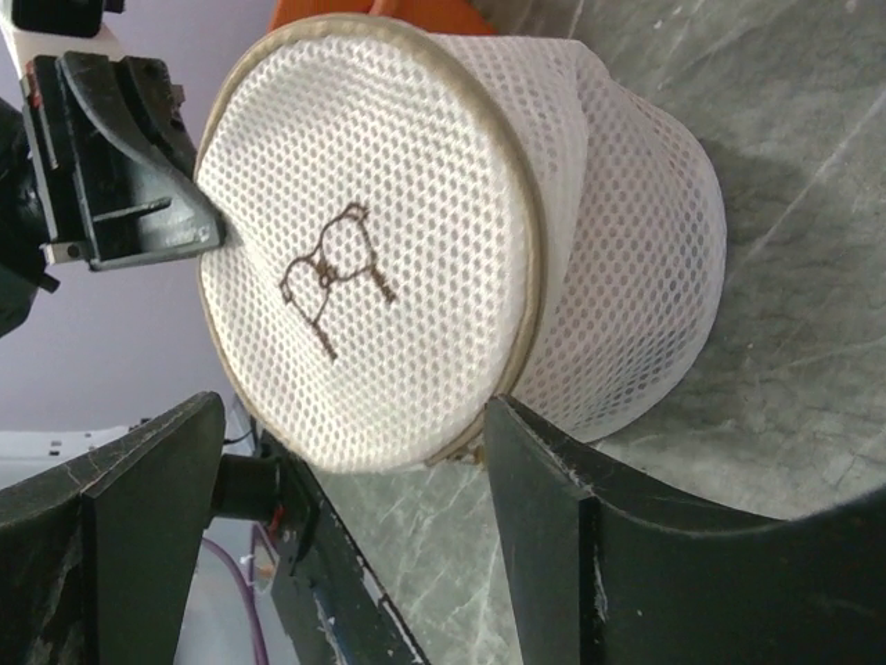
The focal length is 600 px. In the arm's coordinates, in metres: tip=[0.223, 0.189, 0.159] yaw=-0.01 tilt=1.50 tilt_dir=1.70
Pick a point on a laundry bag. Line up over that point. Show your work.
Laundry bag: pixel (469, 201)
Going straight down, the gripper lands at: (739, 488)
Offset right in the picture: about 0.025 m (measured in the arm's xy plane; from this camera angle, the point appears left of the landing spot)
Offset up in the picture: about 0.056 m
Picture right, in the arm's axes = (cos(yaw), sin(yaw)) = (cos(-0.01), sin(-0.01)) = (1.000, -0.010)
Picture up, in the arm's axes = (-sin(yaw), cos(yaw)) = (0.010, 1.000)
Move = offset right * picture right + offset up * picture up = 0.025 * (1.000, -0.010) + 0.056 * (0.010, 1.000) = (0.026, 0.056) m
Goal = tip + move = (0.223, 0.189) + (0.026, 0.056) = (0.249, 0.245) m
Distance to move = sqrt(0.026^2 + 0.056^2) = 0.062 m
Lined up before moving (within 0.02 m)? 0.062 >= 0.02, so no
